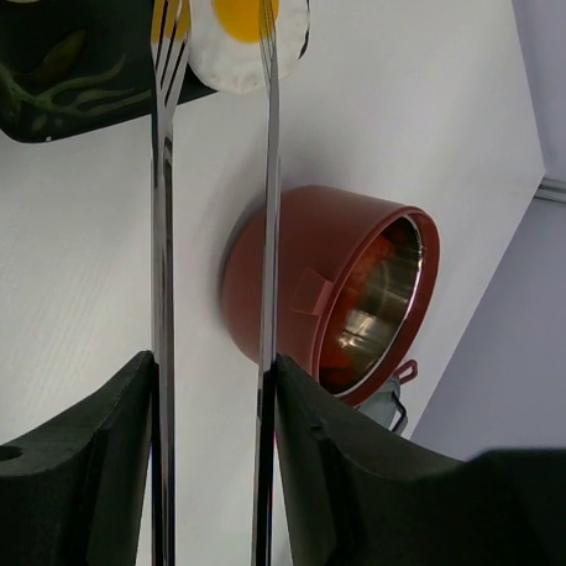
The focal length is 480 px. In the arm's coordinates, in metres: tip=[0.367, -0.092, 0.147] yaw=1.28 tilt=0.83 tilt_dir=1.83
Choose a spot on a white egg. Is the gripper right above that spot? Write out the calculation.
White egg: pixel (224, 31)
Where the gripper would land: (28, 245)
Error right in the picture ≈ 0.104 m
Error up in the picture ≈ 0.097 m
Picture right, in the arm's axes = (cos(yaw), sin(yaw)) = (cos(1.28), sin(1.28)) = (0.287, 0.958)
Picture up, in the arm's axes = (-sin(yaw), cos(yaw)) = (-0.958, 0.287)
Move = error right × picture right + error up × picture up = 0.104 × (0.287, 0.958) + 0.097 × (-0.958, 0.287) = (-0.063, 0.127) m
New position = tip + move = (0.367, -0.092) + (-0.063, 0.127) = (0.304, 0.035) m
Length of the move = √((-0.063)² + 0.127²) = 0.142 m
Lined up (within 0.02 m)? 0.142 ≥ 0.02, so no
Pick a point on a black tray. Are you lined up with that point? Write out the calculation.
Black tray: pixel (59, 67)
Where the gripper would land: (28, 245)
Error right in the picture ≈ 0.021 m
Error up in the picture ≈ 0.080 m
Picture right, in the arm's axes = (cos(yaw), sin(yaw)) = (cos(1.28), sin(1.28)) = (0.287, 0.958)
Picture up, in the arm's axes = (-sin(yaw), cos(yaw)) = (-0.958, 0.287)
Move = error right × picture right + error up × picture up = 0.021 × (0.287, 0.958) + 0.080 × (-0.958, 0.287) = (-0.071, 0.043) m
New position = tip + move = (0.367, -0.092) + (-0.071, 0.043) = (0.296, -0.049) m
Length of the move = √((-0.071)² + 0.043²) = 0.083 m
Lined up (within 0.02 m)? 0.083 ≥ 0.02, so no
